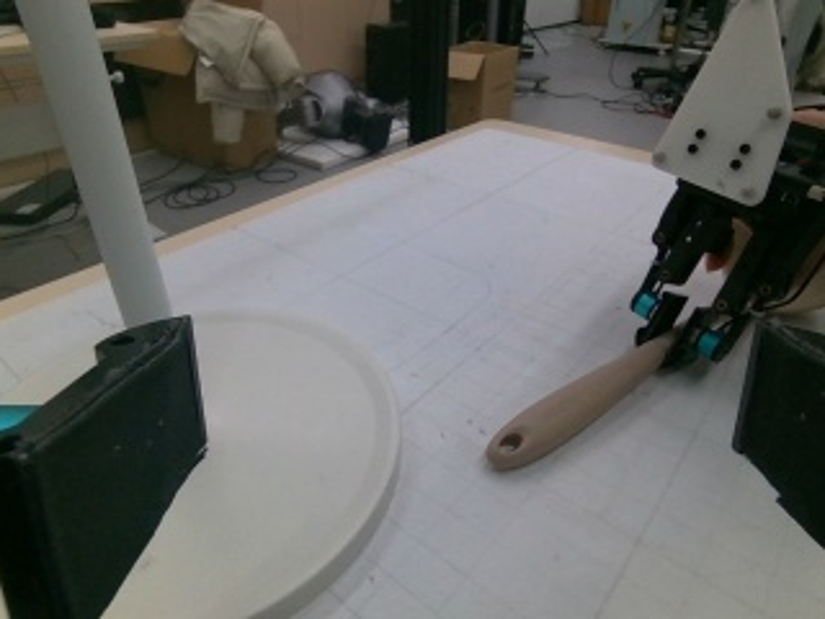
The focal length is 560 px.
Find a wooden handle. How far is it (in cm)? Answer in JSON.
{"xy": [563, 413], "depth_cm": 27.3}
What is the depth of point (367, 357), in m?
0.320
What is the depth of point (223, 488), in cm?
24.4
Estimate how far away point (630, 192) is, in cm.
55.6
